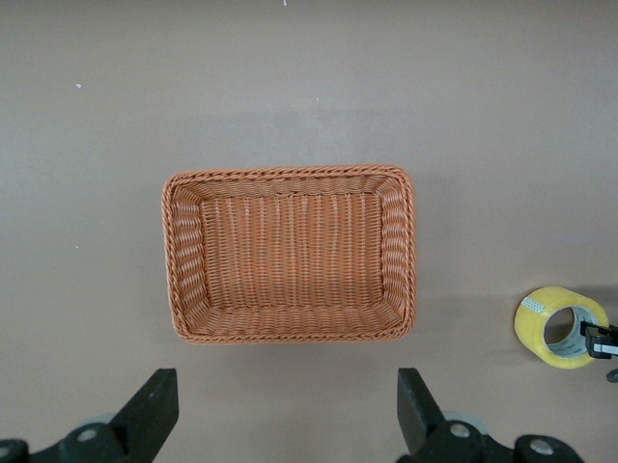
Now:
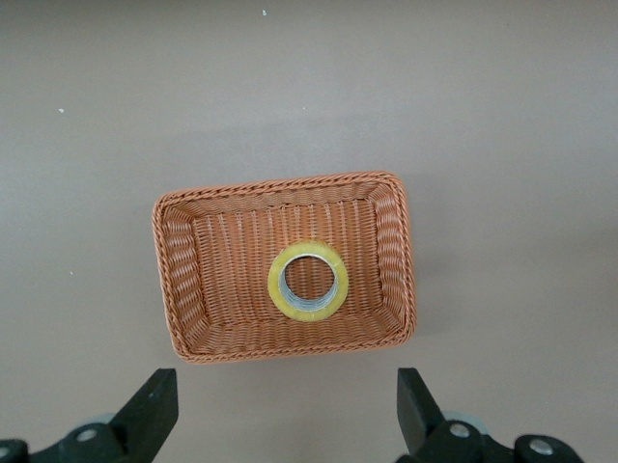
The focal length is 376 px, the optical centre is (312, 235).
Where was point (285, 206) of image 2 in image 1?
[293, 195]
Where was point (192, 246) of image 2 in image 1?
[199, 228]
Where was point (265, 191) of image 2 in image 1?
[274, 177]
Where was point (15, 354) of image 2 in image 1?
[17, 324]
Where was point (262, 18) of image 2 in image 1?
[282, 8]
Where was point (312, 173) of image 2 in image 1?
[322, 163]
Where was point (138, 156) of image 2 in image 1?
[151, 136]
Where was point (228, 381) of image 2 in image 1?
[225, 364]
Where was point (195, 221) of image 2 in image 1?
[203, 203]
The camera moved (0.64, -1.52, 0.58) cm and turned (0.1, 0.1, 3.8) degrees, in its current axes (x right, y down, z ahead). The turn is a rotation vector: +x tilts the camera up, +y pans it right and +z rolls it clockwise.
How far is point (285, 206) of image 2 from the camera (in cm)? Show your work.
Same point in image 1: (293, 195)
Lens distortion: small
Without the rotation = (293, 195) rotated by (-0.1, -0.1, -3.8) degrees = (290, 197)
Disparity in y = 197 - 206 = -9 px, too small to triangulate
Depth by eye ≈ 55.1 cm
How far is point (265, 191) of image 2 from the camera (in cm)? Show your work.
Same point in image 1: (274, 177)
Lens distortion: small
Without the rotation = (274, 177) rotated by (-0.1, -0.1, -3.8) degrees = (270, 180)
Disparity in y = 180 - 191 = -11 px
Pixels from centre = 180 - 235 = -55 px
Depth = (focal length * move down - pixels from centre * move ahead) / disparity = (376 * (-1.52) - (-55) * 0.58) / (-11) = (-571.52 - (-31.9)) / (-11) = -539.62 / (-11) = 49.1 cm
